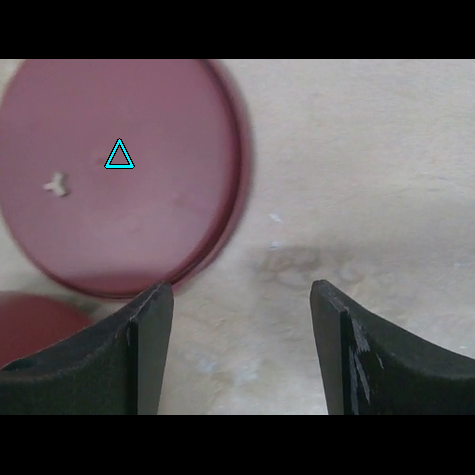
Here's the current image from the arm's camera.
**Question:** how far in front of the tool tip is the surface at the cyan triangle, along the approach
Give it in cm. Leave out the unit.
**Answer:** 8.8

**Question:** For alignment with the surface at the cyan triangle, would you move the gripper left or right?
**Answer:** left

